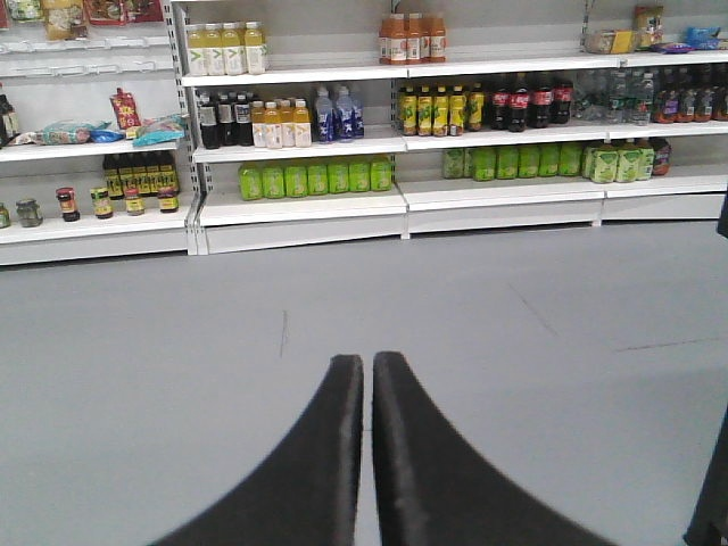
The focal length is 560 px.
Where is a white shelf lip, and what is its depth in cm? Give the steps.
Pixel: (223, 209)
Edge pixels: (202, 210), (405, 205)
Size in pixels = sqrt((405 - 202)^2 + (210 - 205)^2) = 203 px
Real size ≈ 87.8 cm
Distance from the camera = focal length * real size / size in pixels = 560 * 87.8 / 203 = 242.2 cm
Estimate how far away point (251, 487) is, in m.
0.075
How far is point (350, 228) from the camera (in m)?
2.458
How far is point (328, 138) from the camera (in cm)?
240.8
